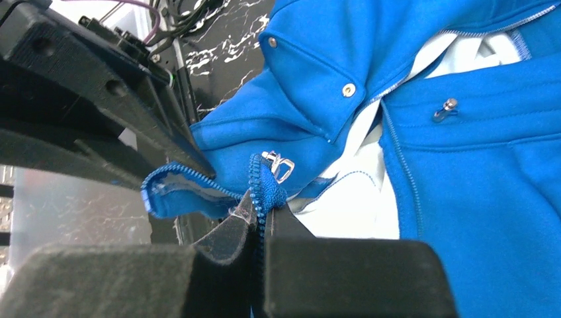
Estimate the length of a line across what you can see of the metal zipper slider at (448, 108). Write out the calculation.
Physical size ≈ 2.4 cm
Edge pixels: (436, 122), (456, 101)
Apparent size = sqrt((456 - 436)^2 + (122 - 101)^2) = 29 px
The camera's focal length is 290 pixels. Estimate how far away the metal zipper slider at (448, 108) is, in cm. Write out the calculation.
Distance = focal length * physical size / apparent size = 290 * 2.4 / 29 = 24.0 cm
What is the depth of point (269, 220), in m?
0.098
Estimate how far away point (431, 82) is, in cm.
26.3
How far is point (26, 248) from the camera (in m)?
0.560
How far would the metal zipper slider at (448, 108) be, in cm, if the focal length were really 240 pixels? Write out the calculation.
Distance = focal length * physical size / apparent size = 240 * 2.4 / 29 = 19.9 cm
